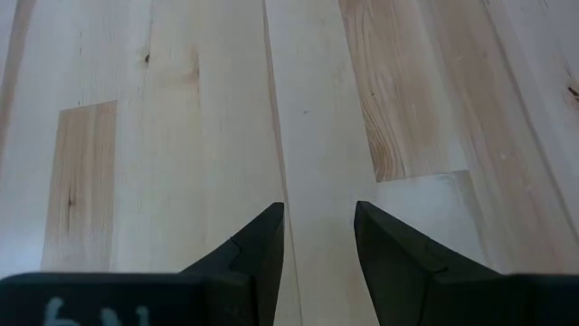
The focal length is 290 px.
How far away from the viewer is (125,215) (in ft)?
0.50

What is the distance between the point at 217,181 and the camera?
0.15 meters

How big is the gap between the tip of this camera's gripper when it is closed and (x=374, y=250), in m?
0.03

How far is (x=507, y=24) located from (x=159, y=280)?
19.9 cm

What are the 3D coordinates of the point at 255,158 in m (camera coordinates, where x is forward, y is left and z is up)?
(0.153, 0.019, 0.003)

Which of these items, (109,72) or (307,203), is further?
(109,72)

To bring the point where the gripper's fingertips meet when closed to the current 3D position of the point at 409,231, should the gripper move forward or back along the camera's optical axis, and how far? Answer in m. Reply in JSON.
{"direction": "back", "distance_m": 0.029}

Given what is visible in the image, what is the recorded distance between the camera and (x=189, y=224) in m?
0.15

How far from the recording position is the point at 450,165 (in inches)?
5.50

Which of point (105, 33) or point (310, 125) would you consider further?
point (105, 33)

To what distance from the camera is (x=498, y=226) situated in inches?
5.10

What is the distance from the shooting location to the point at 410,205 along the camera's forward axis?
0.14 metres

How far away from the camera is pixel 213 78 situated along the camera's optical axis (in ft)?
0.56

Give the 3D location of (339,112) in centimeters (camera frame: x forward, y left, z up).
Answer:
(15.4, -2.5, 2.7)

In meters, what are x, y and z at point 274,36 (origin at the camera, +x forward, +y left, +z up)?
(0.173, 0.010, 0.075)

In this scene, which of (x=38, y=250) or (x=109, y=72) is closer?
(x=38, y=250)

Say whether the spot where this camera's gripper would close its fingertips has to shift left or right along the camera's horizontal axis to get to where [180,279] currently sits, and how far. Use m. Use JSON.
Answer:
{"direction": "left", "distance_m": 0.024}

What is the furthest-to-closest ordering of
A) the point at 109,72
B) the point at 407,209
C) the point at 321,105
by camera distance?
the point at 109,72, the point at 321,105, the point at 407,209

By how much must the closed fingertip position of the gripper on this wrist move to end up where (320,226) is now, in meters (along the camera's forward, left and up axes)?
(0.030, -0.003, -0.011)

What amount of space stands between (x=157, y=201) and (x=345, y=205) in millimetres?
97

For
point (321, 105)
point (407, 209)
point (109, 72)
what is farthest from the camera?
point (109, 72)

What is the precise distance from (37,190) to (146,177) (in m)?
0.07

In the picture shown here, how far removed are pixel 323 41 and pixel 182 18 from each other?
0.303 feet

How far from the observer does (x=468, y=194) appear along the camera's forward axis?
0.443 ft

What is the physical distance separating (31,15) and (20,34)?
0.02 m

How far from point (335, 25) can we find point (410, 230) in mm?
133

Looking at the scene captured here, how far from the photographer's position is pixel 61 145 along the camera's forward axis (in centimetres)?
17.1
